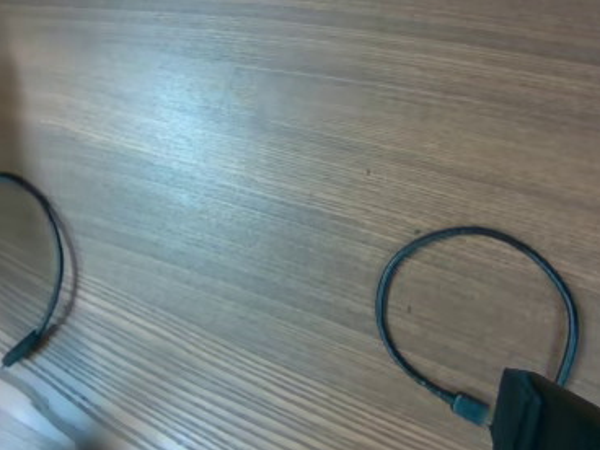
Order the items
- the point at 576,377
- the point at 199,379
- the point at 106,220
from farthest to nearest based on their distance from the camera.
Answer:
1. the point at 106,220
2. the point at 199,379
3. the point at 576,377

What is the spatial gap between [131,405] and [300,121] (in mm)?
281

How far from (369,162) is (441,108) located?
0.219 feet

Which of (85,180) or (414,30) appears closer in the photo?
(414,30)

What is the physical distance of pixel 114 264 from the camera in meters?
0.468

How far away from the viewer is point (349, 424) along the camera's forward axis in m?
0.401

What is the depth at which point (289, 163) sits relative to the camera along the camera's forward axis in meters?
0.435

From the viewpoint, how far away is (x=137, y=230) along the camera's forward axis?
46.6cm

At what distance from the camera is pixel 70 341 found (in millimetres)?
472

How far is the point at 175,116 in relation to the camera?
0.469 metres

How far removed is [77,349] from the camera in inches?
18.46

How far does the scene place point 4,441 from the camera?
0.480 meters

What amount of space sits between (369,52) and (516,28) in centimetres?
10.8

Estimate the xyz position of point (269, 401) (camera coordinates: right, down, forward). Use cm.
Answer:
(-2.4, 13.8, 41.8)

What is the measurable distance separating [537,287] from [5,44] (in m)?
0.556

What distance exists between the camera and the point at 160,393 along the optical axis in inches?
17.43

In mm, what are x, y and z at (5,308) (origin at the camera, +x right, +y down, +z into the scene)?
(-287, 82, 495)

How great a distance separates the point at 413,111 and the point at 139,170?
0.801 ft

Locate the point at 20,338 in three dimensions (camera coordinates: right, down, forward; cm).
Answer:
(-26.8, 10.9, 48.8)

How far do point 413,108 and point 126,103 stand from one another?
262mm

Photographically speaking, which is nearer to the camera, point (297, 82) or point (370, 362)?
point (370, 362)

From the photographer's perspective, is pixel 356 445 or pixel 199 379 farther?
pixel 199 379

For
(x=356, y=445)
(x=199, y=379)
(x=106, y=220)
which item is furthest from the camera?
(x=106, y=220)
